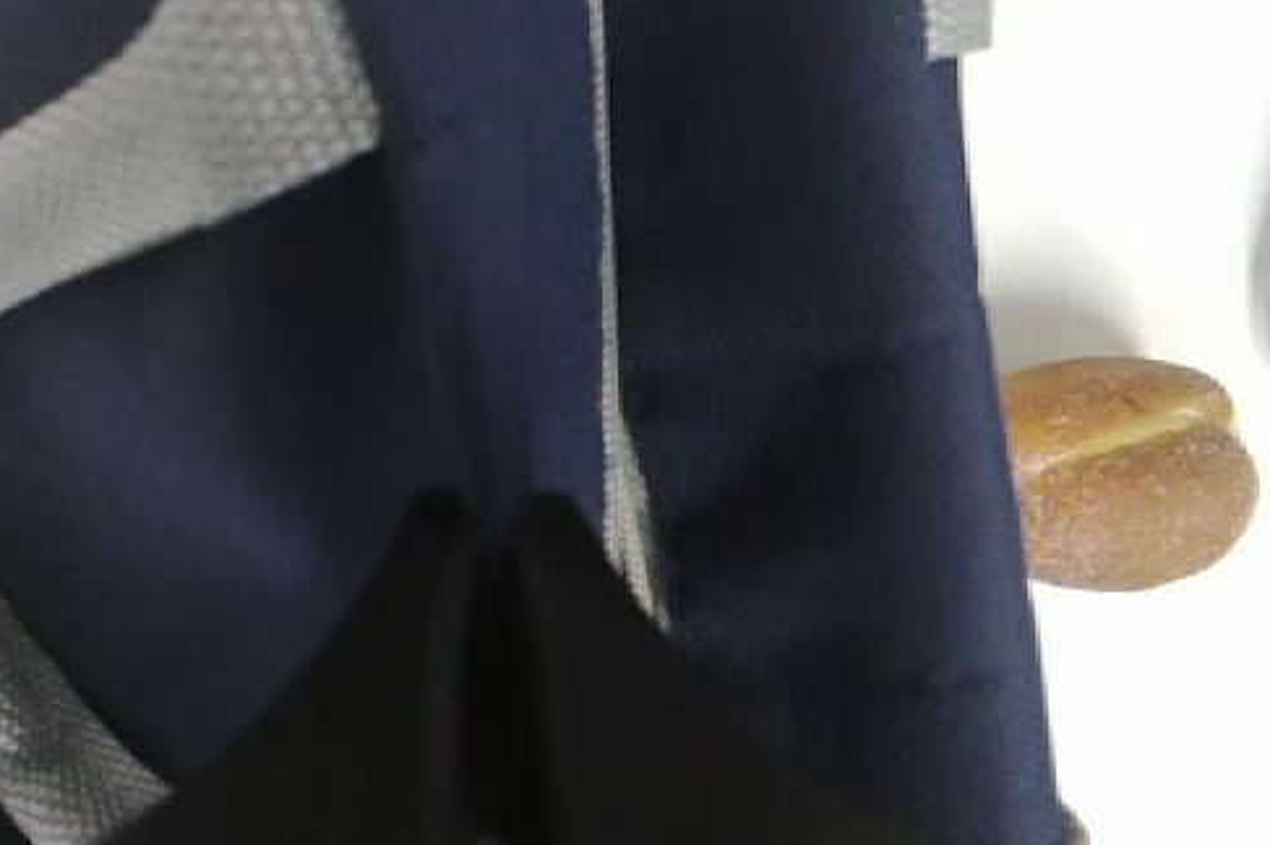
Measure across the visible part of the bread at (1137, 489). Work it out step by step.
Actual span ≈ 6.7 cm
Edge pixels: (1118, 362), (1152, 586)
Span in the image = √((1152 - 1118)² + (586 - 362)²) = 227 px
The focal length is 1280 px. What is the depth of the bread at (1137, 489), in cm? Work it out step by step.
Distance from the camera = focal length · actual span / span in the image = 1280 · 6.7 / 227 = 37.8 cm
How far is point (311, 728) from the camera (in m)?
0.077
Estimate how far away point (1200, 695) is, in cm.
46.7
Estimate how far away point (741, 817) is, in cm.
6.8
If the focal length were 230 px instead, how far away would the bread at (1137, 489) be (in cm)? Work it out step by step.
Distance from the camera = focal length · actual span / span in the image = 230 · 6.7 / 227 = 6.8 cm
